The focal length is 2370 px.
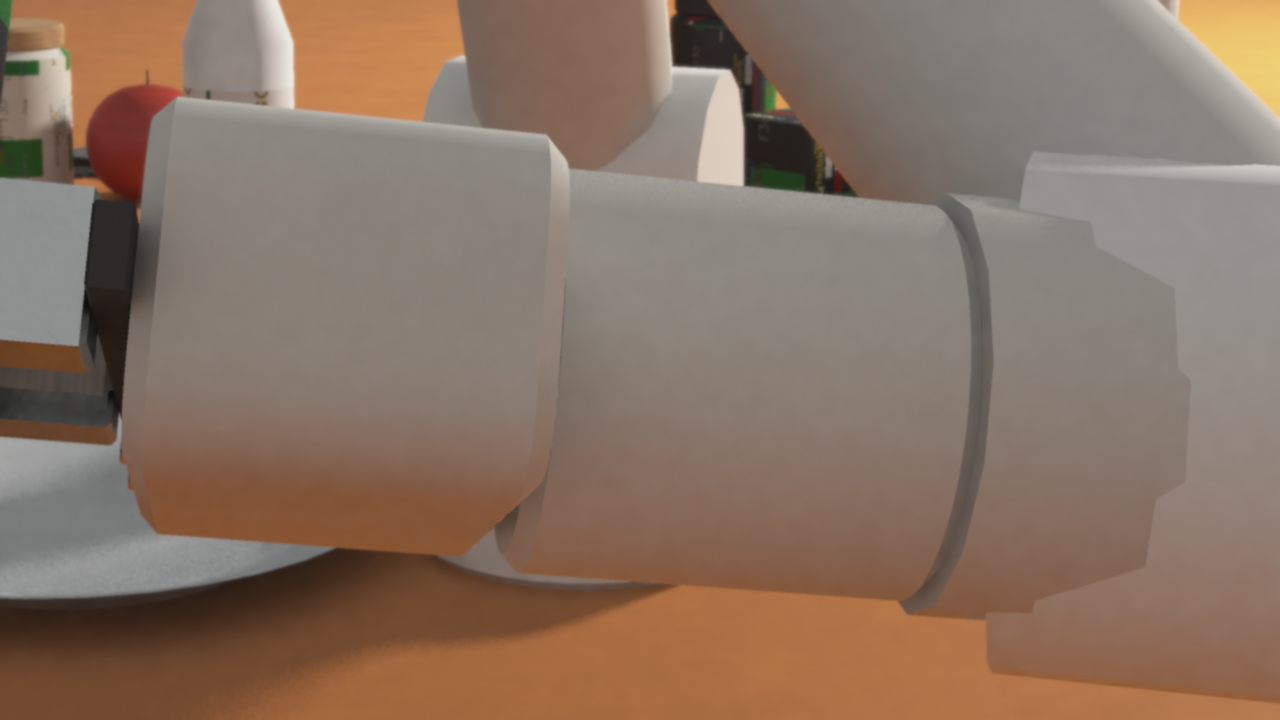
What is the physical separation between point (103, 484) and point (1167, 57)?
0.61 m

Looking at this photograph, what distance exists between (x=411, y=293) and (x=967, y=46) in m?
0.17

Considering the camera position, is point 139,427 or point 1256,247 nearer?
point 139,427

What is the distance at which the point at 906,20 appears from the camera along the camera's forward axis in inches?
18.88

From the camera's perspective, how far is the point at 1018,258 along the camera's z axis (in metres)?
0.39

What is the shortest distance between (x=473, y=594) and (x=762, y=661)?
0.386 ft

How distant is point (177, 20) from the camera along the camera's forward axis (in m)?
2.62

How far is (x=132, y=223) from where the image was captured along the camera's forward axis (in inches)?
12.87

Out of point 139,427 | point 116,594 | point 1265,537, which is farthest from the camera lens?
point 116,594

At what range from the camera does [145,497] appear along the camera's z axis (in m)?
0.38

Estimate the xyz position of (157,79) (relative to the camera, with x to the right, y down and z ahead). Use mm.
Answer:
(-438, -255, 2153)

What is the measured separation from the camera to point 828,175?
1540 mm

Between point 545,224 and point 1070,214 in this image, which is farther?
point 1070,214

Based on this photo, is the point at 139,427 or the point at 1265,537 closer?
the point at 139,427

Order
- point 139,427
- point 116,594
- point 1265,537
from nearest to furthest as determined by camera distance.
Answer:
point 139,427 → point 1265,537 → point 116,594

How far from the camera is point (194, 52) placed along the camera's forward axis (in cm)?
127.7

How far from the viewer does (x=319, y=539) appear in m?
0.42

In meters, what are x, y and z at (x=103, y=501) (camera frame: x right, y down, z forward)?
(-0.213, 0.056, 0.939)

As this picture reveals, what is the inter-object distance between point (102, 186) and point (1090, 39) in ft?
4.13

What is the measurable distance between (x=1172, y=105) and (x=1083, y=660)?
0.10 metres

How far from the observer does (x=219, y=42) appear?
127.0 centimetres

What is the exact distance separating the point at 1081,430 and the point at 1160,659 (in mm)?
50

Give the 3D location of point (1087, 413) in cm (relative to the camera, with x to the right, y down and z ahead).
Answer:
(7.2, 0.9, 38.0)
